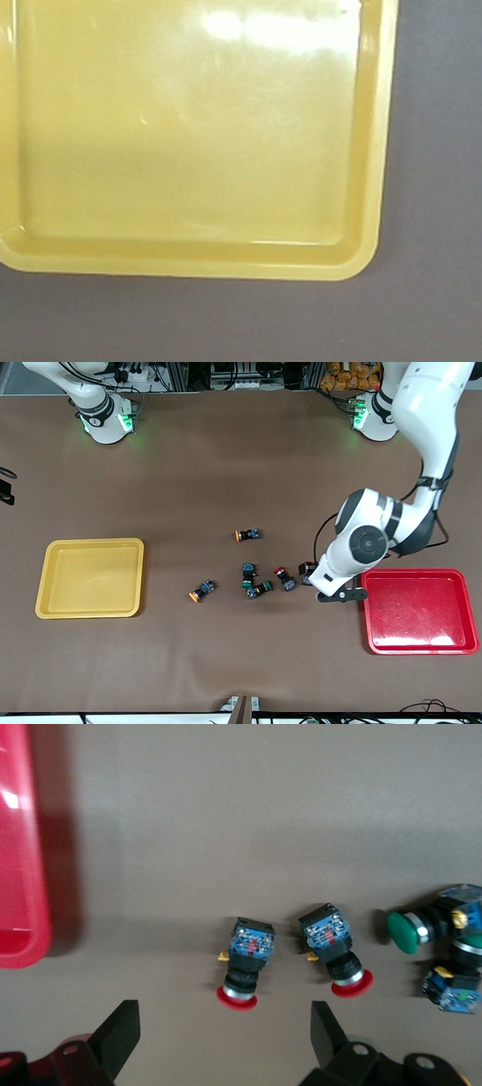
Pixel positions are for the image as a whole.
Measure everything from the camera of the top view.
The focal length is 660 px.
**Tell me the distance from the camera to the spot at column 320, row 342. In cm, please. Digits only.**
59.2

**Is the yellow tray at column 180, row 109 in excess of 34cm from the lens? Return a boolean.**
True

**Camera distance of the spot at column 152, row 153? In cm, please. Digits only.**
56.6

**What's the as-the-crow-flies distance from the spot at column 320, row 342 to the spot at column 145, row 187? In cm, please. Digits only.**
21.1

